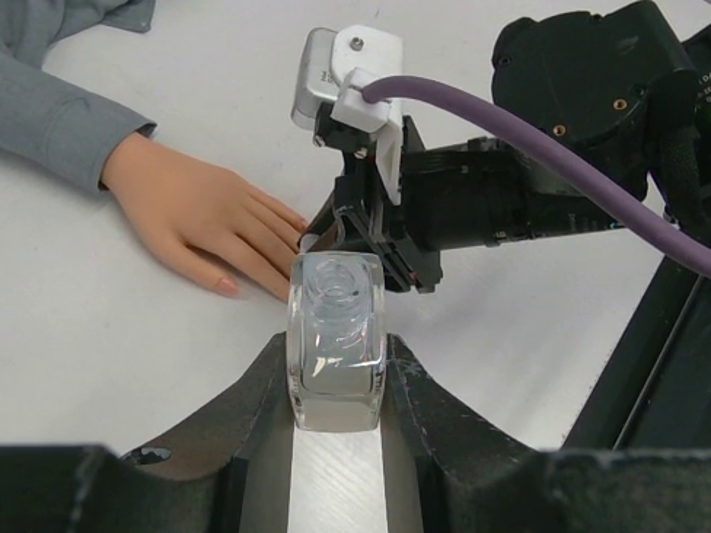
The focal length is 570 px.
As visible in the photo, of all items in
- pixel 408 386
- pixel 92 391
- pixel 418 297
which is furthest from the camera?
pixel 418 297

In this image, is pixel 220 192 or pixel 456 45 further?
pixel 456 45

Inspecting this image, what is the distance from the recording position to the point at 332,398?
0.393ft

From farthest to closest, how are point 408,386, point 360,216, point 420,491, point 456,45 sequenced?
1. point 456,45
2. point 360,216
3. point 408,386
4. point 420,491

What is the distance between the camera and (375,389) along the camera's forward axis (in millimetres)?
120

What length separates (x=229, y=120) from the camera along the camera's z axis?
486 millimetres

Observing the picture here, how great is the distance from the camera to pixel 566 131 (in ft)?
0.68

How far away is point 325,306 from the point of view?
12.3cm

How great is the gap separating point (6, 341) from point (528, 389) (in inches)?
14.45

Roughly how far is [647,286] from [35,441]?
46.8 cm

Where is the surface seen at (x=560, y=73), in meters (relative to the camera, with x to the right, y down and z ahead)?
(0.076, -0.072, 0.215)

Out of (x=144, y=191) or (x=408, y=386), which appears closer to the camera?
(x=408, y=386)

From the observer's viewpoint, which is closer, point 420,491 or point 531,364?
point 420,491

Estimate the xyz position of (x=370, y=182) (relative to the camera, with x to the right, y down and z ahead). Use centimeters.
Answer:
(0.8, -4.2, 28.9)

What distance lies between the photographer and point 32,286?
0.40 meters

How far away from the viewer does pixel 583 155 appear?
0.704 ft

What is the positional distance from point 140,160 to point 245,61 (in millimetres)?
163

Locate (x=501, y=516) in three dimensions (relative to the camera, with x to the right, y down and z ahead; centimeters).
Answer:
(1.2, 2.0, 4.6)

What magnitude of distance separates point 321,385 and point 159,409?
29.3 cm

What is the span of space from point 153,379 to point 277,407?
0.31m

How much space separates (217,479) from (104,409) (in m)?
0.35

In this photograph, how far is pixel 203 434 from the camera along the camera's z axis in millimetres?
84

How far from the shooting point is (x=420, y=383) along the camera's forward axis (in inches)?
4.34
